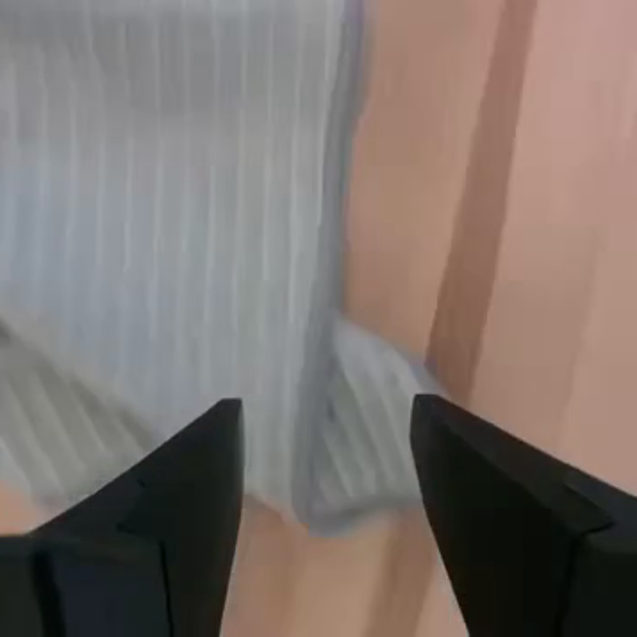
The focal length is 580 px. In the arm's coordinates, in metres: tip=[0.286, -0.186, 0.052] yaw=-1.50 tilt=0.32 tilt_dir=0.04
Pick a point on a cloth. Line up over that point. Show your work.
Cloth: at (22, 175)
Going straight down, the gripper lands at: (306, 386)
Offset right in the picture ~ -0.079 m
Offset up in the picture ~ 0.059 m
Picture right, in the arm's axes = (cos(yaw), sin(yaw)) = (cos(-1.50), sin(-1.50)) = (0.071, -0.997)
Picture up, in the arm's axes = (-sin(yaw), cos(yaw)) = (0.997, 0.071)
Move = offset right * picture right + offset up * picture up = -0.079 * (0.071, -0.997) + 0.059 * (0.997, 0.071) = (0.053, 0.083) m
Target = tip + move = (0.286, -0.186) + (0.053, 0.083) = (0.339, -0.103) m
Distance to move = sqrt(0.053**2 + 0.083**2) = 0.098 m
Lined up already (within 0.02 m)? 0.098 >= 0.02, so no
